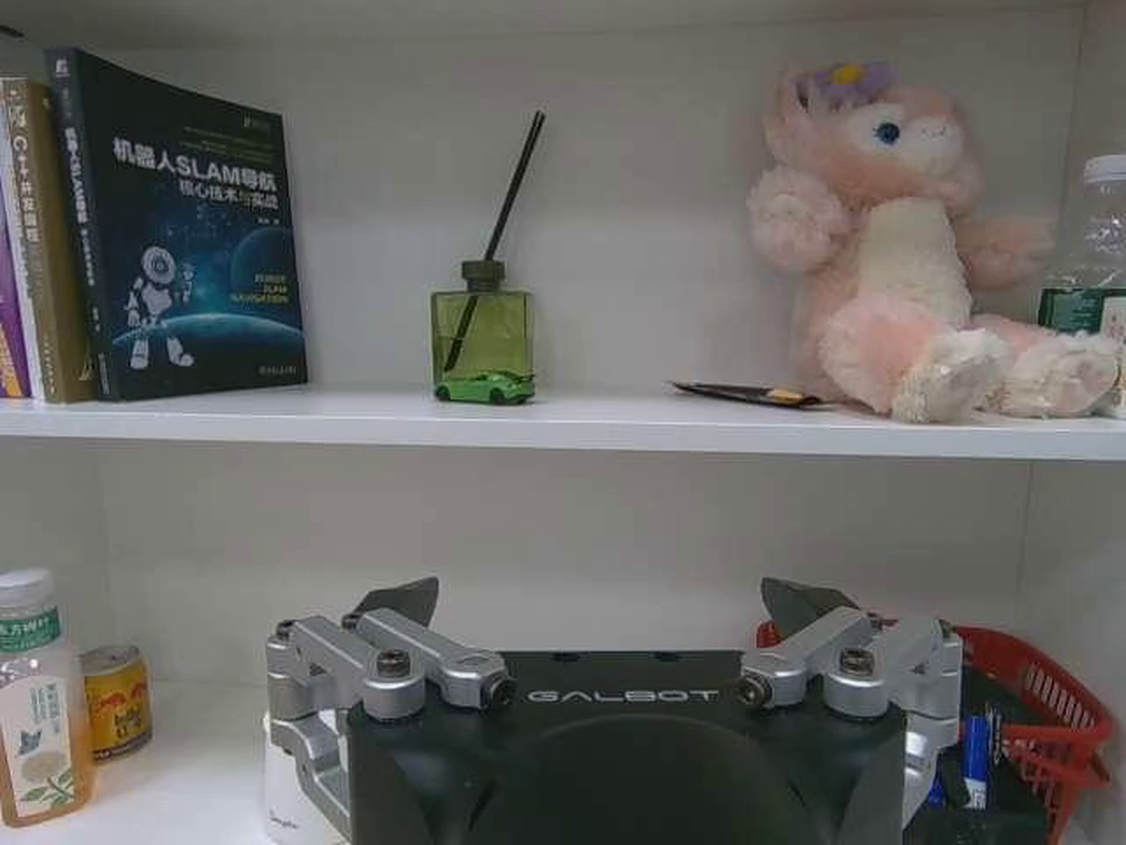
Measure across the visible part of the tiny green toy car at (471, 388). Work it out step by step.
Actual span ≈ 7.3 cm
Edges: (437, 388), (533, 388)
Span in the image = 533 - 437 = 96 px
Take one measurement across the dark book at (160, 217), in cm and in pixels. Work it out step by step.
Actual span ≈ 19.0 cm
Edges: (74, 226), (290, 205)
Span in the image = √((290 - 74)² + (226 - 205)²) = 217 px
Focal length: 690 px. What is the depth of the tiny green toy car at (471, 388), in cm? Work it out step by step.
Depth = focal length × actual span / span in the image = 690 × 7.3 / 96 = 52.5 cm
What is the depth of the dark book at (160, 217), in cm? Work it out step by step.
Depth = focal length × actual span / span in the image = 690 × 19.0 / 217 = 60.4 cm
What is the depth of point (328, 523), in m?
0.725
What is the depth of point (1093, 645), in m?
0.544
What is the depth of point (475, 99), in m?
0.639
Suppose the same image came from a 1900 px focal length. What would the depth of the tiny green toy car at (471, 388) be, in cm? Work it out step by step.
Depth = focal length × actual span / span in the image = 1900 × 7.3 / 96 = 144.5 cm
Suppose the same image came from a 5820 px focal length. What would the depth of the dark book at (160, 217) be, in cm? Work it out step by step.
Depth = focal length × actual span / span in the image = 5820 × 19.0 / 217 = 509.6 cm
